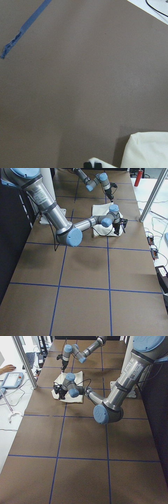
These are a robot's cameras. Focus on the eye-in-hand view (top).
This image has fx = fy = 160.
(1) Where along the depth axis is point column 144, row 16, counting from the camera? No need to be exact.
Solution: 14 in
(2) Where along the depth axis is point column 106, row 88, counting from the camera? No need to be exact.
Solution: 10 in
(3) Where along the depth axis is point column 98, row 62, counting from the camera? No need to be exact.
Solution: 11 in
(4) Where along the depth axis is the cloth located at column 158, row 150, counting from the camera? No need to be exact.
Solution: 10 in
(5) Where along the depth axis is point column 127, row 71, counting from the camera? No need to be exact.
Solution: 11 in
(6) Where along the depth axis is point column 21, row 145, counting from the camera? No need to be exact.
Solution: 8 in
